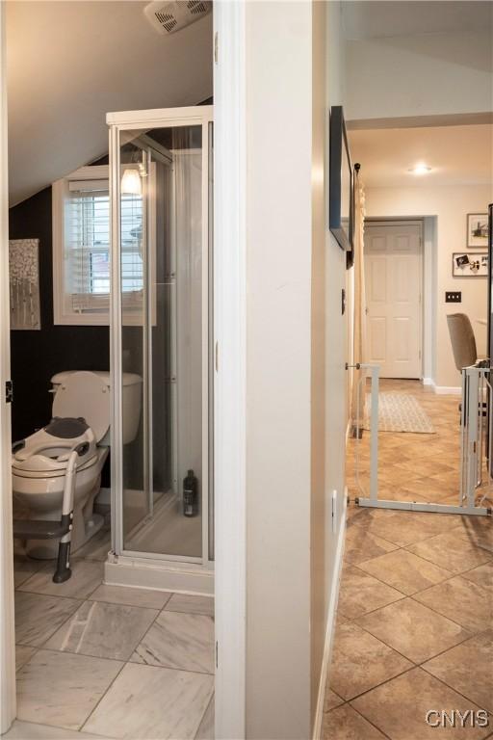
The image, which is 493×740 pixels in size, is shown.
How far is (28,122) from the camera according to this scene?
9.05ft

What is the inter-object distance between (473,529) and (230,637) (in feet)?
6.75

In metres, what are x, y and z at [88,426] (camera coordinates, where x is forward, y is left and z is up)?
(3.02, 0.83, -0.30)

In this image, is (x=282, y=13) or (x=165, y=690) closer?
(x=282, y=13)

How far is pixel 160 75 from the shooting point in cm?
285

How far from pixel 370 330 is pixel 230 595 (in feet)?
23.5

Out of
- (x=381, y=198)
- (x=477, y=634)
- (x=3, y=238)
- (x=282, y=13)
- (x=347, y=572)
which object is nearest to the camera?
(x=282, y=13)

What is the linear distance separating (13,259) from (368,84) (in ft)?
7.63

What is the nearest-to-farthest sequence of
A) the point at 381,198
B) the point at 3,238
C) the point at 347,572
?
the point at 3,238 → the point at 347,572 → the point at 381,198

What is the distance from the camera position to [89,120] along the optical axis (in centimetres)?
296

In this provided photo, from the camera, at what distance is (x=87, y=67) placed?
2553 mm

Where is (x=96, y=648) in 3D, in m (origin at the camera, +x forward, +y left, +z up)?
(2.03, 0.53, -0.99)

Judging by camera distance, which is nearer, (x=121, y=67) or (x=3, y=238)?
(x=3, y=238)

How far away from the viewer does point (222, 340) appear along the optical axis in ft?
4.53

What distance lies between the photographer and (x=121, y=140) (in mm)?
2494

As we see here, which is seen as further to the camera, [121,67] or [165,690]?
[121,67]

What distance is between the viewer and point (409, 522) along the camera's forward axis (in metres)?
3.14

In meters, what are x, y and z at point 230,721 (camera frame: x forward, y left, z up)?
(1.41, 0.04, -0.86)

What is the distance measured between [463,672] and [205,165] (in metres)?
2.13

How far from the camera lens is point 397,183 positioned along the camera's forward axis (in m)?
7.09

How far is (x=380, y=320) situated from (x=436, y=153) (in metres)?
2.85

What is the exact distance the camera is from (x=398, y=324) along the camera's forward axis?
8141 mm

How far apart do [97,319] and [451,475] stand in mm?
2553
